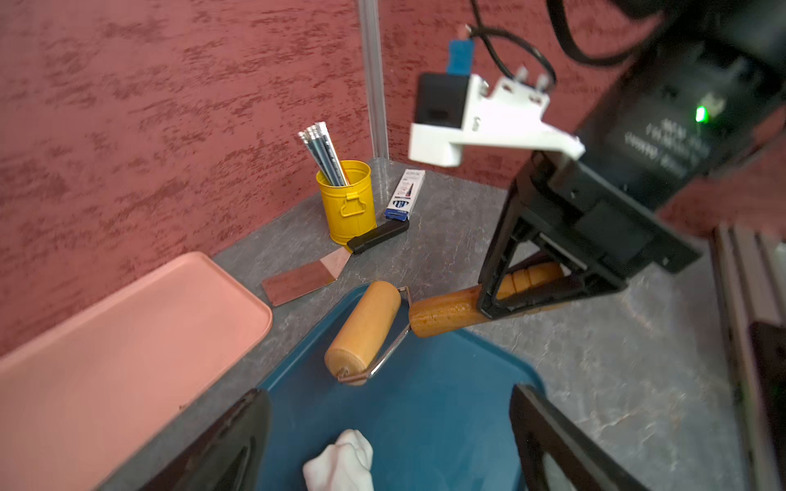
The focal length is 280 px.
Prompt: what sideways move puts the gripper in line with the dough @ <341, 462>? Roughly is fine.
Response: Left 0.04 m.

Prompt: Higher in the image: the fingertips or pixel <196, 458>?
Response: The fingertips.

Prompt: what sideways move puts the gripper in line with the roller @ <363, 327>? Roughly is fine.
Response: Left 0.02 m.

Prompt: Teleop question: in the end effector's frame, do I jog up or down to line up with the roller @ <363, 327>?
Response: Down.

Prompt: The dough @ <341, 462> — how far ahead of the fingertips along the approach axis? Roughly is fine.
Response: 0.06 m.

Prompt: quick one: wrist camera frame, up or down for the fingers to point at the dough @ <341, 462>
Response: Down.

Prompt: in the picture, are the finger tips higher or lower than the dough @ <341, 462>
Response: Higher.

